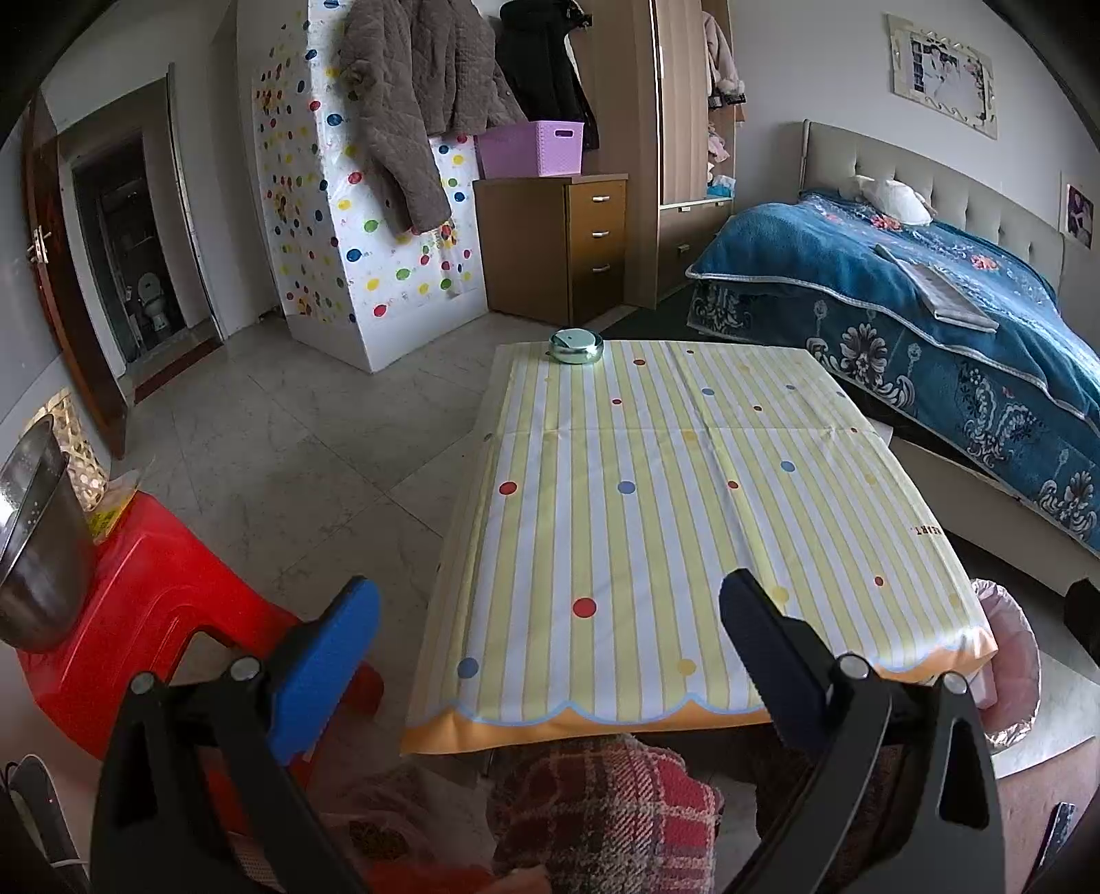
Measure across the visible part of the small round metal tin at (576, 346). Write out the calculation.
True size ~ 6.6 cm
Edge pixels: (548, 346), (603, 346)
Size in pixels = 603 - 548 = 55 px
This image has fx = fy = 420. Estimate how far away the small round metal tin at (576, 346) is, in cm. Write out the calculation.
Distance from the camera = focal length * true size / size in pixels = 420 * 6.6 / 55 = 50.4 cm
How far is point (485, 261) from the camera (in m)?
1.562
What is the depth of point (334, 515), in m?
0.921
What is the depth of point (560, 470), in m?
0.359
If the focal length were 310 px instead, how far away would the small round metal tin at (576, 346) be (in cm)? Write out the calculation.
Distance from the camera = focal length * true size / size in pixels = 310 * 6.6 / 55 = 37.2 cm
